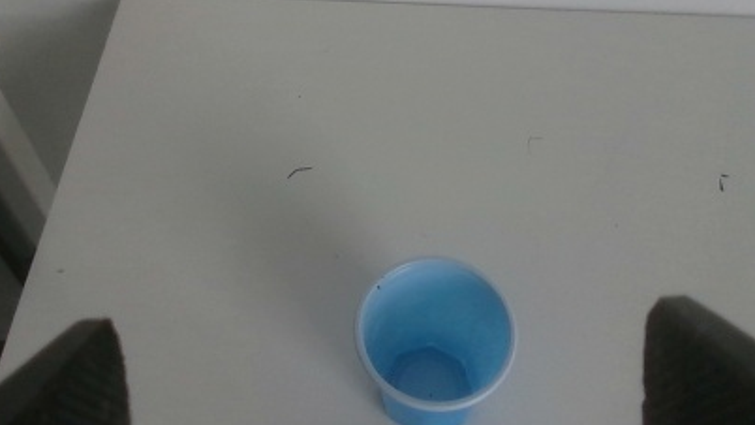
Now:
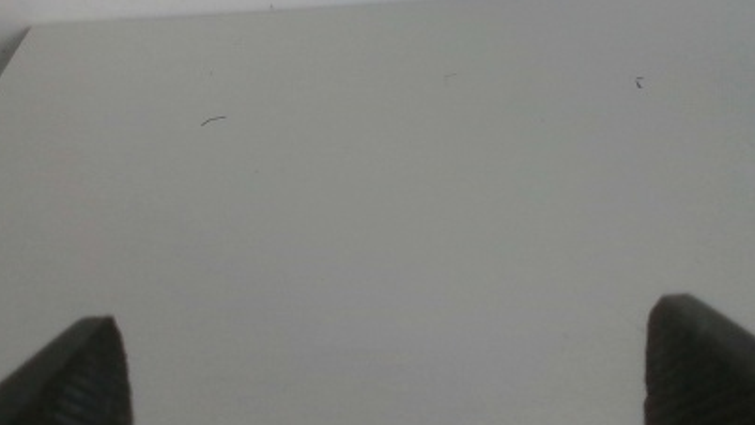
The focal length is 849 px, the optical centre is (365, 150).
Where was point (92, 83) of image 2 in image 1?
[186, 92]
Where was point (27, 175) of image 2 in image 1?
[127, 225]
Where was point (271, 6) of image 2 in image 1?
out of view
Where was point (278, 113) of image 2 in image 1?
[363, 171]
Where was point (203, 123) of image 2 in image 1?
[291, 175]
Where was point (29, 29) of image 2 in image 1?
out of view
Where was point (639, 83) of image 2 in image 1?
[728, 181]
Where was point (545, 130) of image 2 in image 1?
[621, 240]
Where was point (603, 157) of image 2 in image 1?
[671, 289]
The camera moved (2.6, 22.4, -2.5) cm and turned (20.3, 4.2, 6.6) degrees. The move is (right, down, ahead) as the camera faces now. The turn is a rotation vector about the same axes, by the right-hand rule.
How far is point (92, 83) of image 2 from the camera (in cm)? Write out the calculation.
In image 1: (186, 92)
Lens distortion: small
With the camera's turn undone = (186, 92) rotated by (-20.3, -4.2, -6.6) degrees = (122, 428)
Disparity in y = 428 - 83 = 345 px
Pixels from centre = 428 - 150 = 278 px
Depth = (focal length * move down - pixels from centre * move ahead) / disparity = (849 * 22.4 - 278 * (-2.5)) / 345 = (19017.6 - (-695)) / 345 = 19712.6 / 345 = 57.1 cm
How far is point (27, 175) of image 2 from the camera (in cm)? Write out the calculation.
In image 1: (127, 225)
Lens distortion: small
With the camera's turn undone = (127, 225) rotated by (-20.3, -4.2, -6.6) degrees = (58, 594)
Disparity in y = 594 - 175 = 419 px
Pixels from centre = 594 - 150 = 444 px
Depth = (focal length * move down - pixels from centre * move ahead) / disparity = (849 * 22.4 - 444 * (-2.5)) / 419 = (19017.6 - (-1110)) / 419 = 20127.6 / 419 = 48.0 cm
